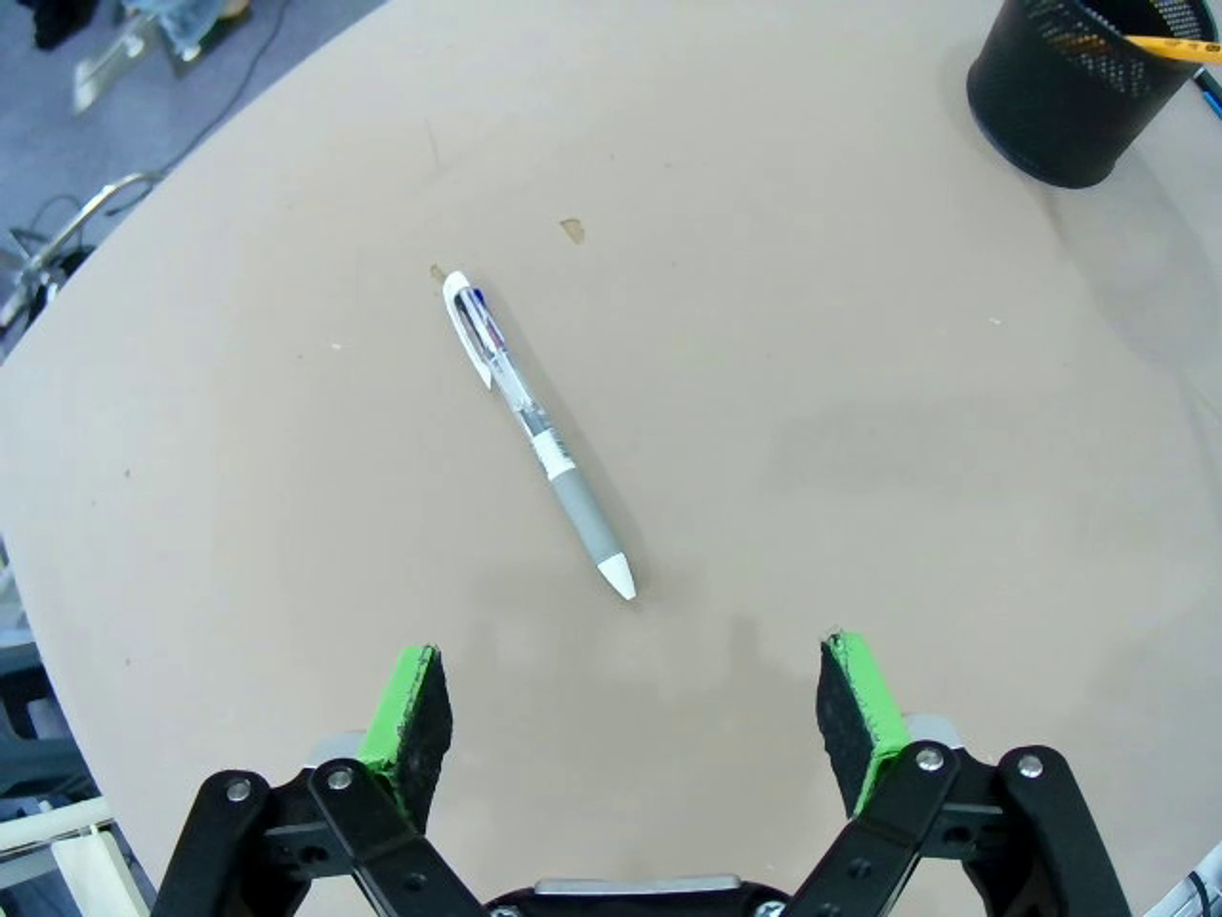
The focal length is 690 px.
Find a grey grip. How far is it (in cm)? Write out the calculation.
Position in the image: (575, 495)
Edge pixels: (563, 473), (607, 557)
Size in the image = √((607 - 563)² + (557 - 473)²) = 95 px
True size ≈ 3.4 cm
Distance from the camera = focal length · true size / size in the image = 690 · 3.4 / 95 = 24.7 cm
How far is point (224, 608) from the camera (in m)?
0.269
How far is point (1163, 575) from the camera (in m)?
0.215
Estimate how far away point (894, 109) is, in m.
0.252
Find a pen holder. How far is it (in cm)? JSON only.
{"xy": [1062, 90], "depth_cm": 18.5}
